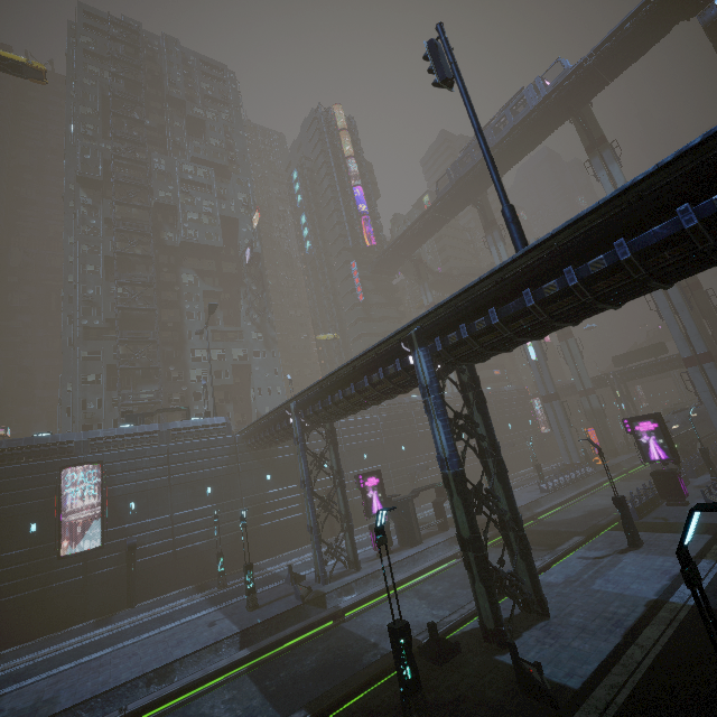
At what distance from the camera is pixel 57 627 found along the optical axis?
25.3m

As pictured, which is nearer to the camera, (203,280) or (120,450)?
(120,450)

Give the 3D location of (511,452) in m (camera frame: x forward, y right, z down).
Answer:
(58.12, 24.79, 15.17)

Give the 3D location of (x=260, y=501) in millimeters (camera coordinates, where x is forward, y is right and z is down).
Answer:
(35125, -9604, 13995)

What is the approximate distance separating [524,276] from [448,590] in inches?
738

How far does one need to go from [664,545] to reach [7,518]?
4138cm

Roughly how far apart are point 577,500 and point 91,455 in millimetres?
43955

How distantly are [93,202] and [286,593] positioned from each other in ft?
183

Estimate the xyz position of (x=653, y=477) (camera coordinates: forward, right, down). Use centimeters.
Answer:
(2466, 2030, 821)

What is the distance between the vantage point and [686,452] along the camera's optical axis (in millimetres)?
34312

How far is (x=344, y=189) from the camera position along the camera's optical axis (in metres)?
72.0

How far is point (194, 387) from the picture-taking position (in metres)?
49.0

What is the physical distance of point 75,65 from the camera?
58531mm

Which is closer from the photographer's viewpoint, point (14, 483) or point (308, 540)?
point (14, 483)

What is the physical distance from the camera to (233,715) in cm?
1375

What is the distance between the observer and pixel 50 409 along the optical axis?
214 ft

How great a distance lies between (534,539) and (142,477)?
3199cm

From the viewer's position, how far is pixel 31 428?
63312 mm

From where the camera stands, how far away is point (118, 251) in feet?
154

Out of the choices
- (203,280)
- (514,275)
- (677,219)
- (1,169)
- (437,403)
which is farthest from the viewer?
(1,169)

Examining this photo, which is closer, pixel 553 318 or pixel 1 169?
pixel 553 318

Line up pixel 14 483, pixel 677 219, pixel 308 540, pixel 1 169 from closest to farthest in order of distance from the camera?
pixel 677 219 → pixel 14 483 → pixel 308 540 → pixel 1 169

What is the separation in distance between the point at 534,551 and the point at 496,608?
14.2 meters
